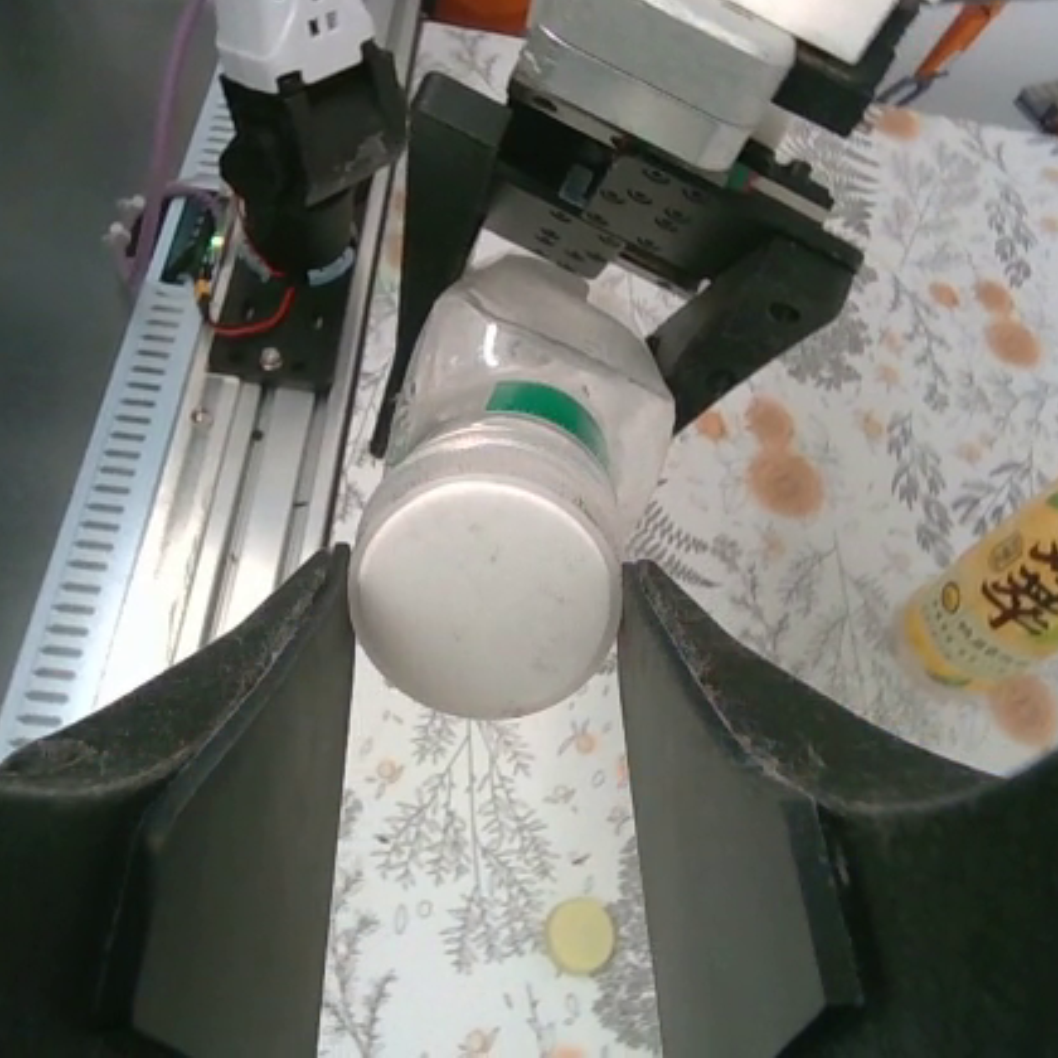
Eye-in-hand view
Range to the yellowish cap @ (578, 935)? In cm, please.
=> I'd estimate 43.7 centimetres.
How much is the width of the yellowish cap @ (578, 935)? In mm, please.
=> It's about 32 millimetres across.
